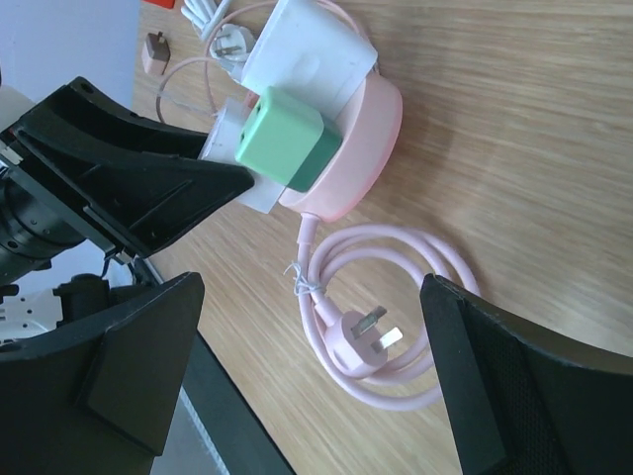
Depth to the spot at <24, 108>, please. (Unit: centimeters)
Approx. 22.0 centimeters.
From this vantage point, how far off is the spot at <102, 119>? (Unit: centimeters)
Approx. 24.2 centimeters.
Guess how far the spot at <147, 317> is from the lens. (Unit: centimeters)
Approx. 10.6 centimeters.
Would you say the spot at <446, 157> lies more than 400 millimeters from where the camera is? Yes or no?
No.
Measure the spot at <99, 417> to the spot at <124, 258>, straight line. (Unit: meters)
Approx. 0.179 meters.
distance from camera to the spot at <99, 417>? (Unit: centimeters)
Approx. 8.3 centimeters.
